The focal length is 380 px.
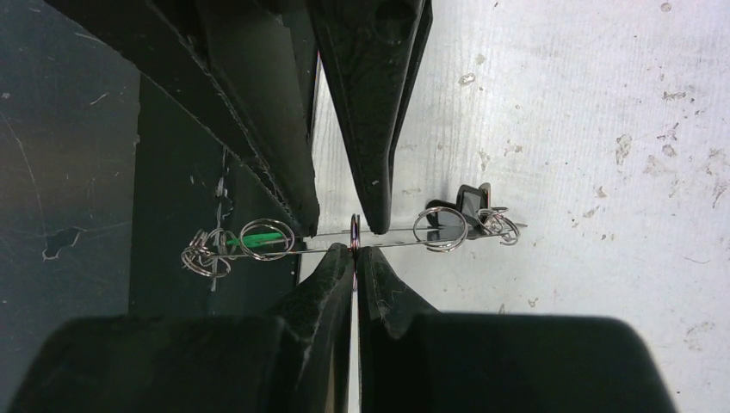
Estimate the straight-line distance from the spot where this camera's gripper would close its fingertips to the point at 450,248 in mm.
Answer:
144

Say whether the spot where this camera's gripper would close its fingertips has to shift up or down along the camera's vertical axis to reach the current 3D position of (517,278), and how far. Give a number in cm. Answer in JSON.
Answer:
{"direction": "down", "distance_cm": 3.6}

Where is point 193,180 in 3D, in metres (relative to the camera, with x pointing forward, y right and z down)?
(0.288, -0.131, -0.020)

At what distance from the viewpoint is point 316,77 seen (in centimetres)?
27.9

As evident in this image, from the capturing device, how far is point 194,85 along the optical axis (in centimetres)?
8.2

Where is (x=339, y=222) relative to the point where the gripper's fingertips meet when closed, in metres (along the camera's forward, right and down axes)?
(0.137, -0.014, -0.006)

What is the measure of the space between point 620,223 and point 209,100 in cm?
29.5

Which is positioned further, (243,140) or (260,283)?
(260,283)

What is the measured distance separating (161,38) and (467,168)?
0.771ft

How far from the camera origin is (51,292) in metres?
0.30

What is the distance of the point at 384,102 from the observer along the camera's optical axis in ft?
0.28

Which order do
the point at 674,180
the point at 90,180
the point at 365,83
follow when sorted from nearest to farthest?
the point at 365,83 < the point at 674,180 < the point at 90,180

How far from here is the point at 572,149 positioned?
0.27m

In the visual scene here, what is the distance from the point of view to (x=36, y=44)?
0.942 ft

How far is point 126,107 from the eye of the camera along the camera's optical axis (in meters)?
0.29

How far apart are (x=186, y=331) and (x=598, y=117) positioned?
12.15 inches

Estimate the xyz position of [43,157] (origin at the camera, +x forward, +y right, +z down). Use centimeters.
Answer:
(29.5, -25.5, -3.9)

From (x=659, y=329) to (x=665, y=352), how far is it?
0.059 ft

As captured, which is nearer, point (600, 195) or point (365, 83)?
point (365, 83)

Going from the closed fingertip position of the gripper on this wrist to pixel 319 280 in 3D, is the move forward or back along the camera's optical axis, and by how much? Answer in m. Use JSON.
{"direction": "back", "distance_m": 0.048}

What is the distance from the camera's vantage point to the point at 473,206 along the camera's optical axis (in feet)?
0.91

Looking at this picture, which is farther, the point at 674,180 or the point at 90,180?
the point at 90,180

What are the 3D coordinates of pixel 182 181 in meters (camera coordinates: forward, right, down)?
(0.289, -0.139, -0.018)

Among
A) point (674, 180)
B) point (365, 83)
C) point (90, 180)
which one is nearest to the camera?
point (365, 83)

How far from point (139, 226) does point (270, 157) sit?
24.7 centimetres

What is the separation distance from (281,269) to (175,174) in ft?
0.36

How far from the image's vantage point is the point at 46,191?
0.30 metres
